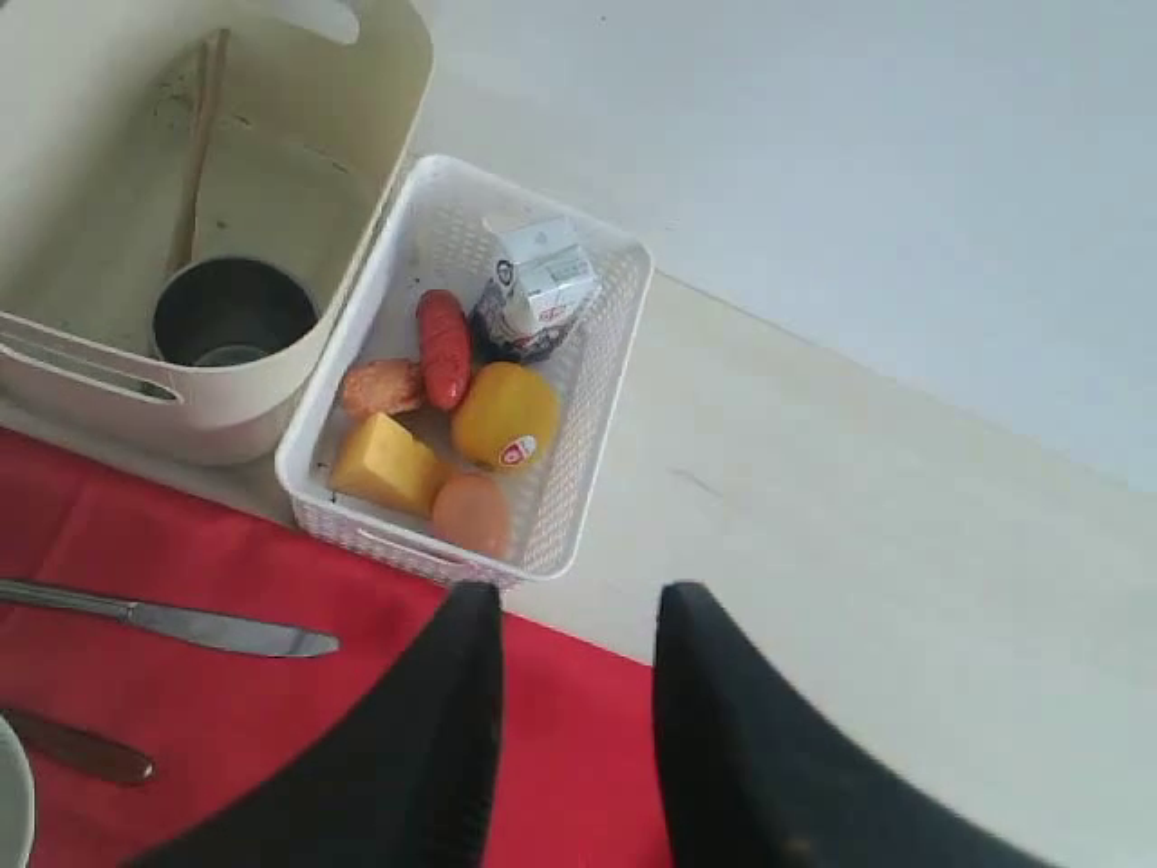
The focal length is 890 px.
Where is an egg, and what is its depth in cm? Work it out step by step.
Position in the image: (472, 514)
Endpoints: (434, 502), (511, 522)
Apparent span = √((511 − 434)² + (522 − 502)²) = 80 px
True span ≈ 4.3 cm
Distance = focal length × true span ÷ apparent span = 890 × 4.3 ÷ 80 = 47.8 cm
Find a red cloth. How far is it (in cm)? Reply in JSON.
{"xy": [219, 718], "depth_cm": 43.3}
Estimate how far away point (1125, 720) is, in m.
0.588
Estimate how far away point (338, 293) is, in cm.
39.8
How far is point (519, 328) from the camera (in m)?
0.495
